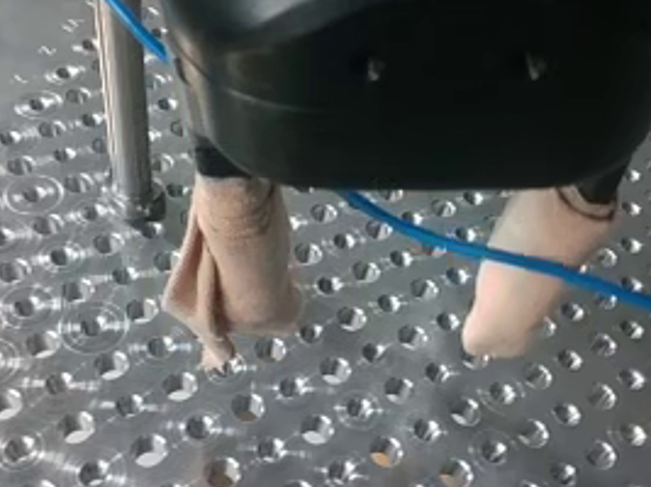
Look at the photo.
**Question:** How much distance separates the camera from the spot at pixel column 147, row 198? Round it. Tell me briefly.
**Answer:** It's roughly 25 centimeters from the lens.

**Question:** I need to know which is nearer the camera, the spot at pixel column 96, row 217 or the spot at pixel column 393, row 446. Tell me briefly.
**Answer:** The nearer one is the spot at pixel column 393, row 446.

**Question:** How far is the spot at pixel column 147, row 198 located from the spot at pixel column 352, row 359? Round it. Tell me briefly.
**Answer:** Estimated: 9 centimeters.

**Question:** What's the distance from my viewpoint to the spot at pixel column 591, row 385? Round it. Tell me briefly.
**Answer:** About 23 centimeters from the camera.

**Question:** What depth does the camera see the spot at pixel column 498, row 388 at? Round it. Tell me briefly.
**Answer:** Close to 22 centimeters.

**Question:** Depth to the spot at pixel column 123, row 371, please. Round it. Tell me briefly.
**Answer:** That's 21 centimeters.

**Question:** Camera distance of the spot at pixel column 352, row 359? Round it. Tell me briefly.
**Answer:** About 22 centimeters.

